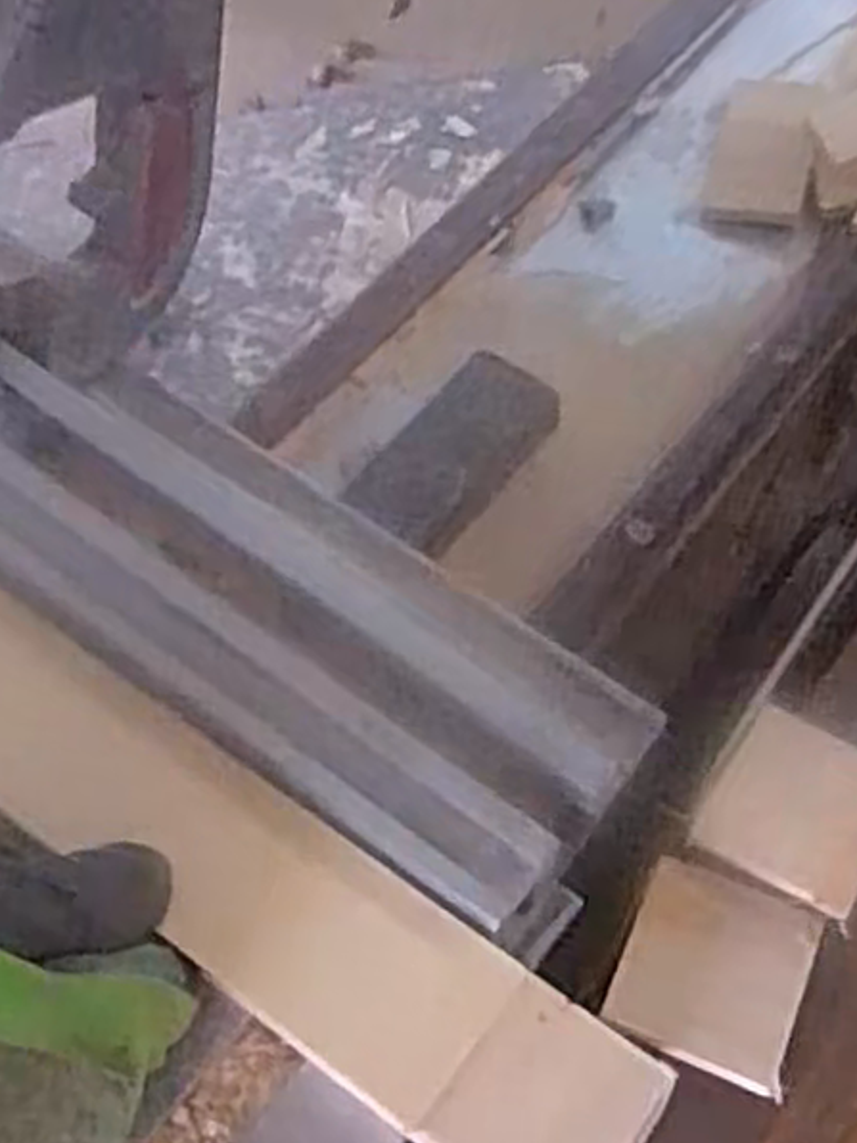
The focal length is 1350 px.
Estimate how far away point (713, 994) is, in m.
0.39
